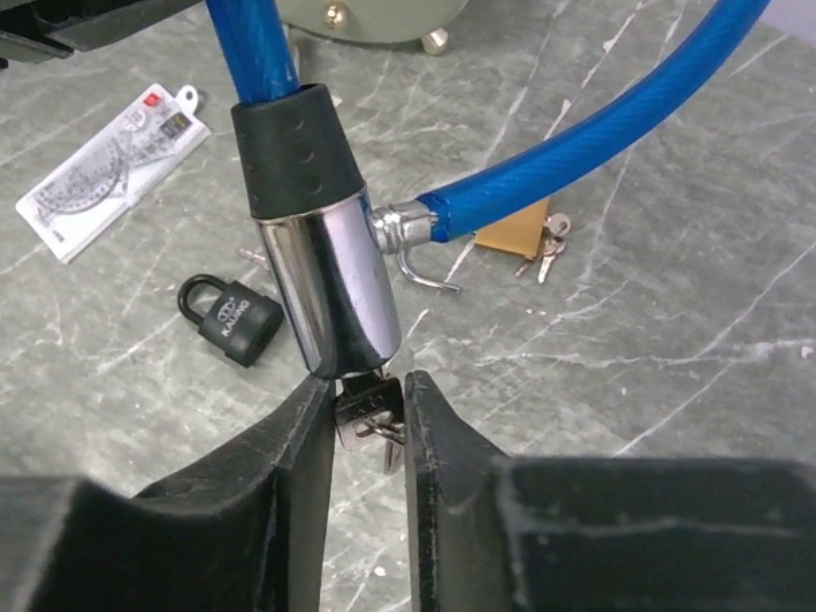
pos of the cylinder relative to cam, x right, y down, z forward, in cm
(-1.4, -1.0, 11.8)
Give the position of the thin key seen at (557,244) in the camera frame (x right, y down, z forward), in cm.
(13.3, -5.2, 47.7)
